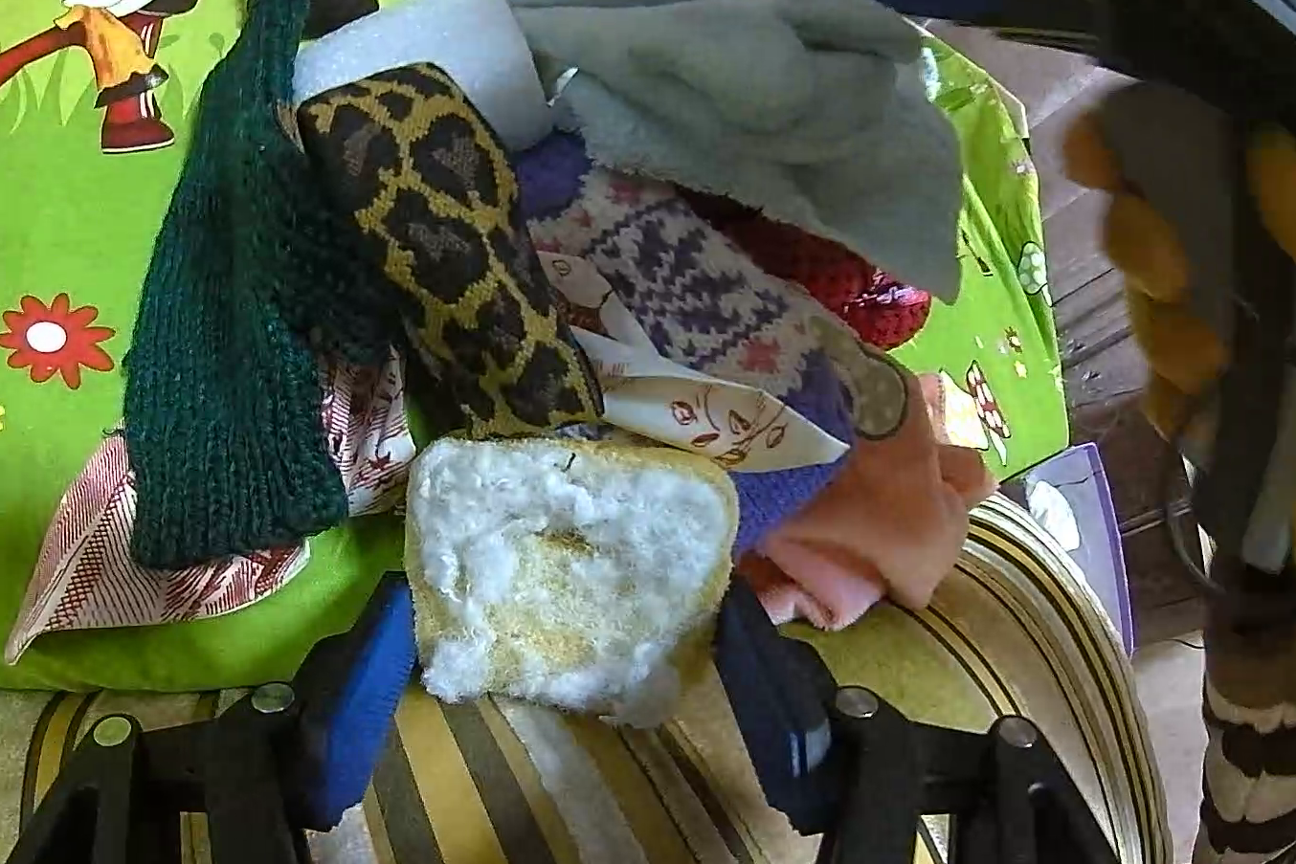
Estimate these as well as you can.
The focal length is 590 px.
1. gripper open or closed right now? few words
Open, jaws spread apart
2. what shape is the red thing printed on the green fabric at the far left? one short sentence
It's a flower shape with a round white center.
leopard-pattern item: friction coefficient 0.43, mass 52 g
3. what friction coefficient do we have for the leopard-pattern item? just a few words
0.43
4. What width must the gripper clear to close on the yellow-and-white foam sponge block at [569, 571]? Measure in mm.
about 60mm
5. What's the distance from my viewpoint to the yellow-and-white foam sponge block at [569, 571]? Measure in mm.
about 105mm
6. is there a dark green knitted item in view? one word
Yes
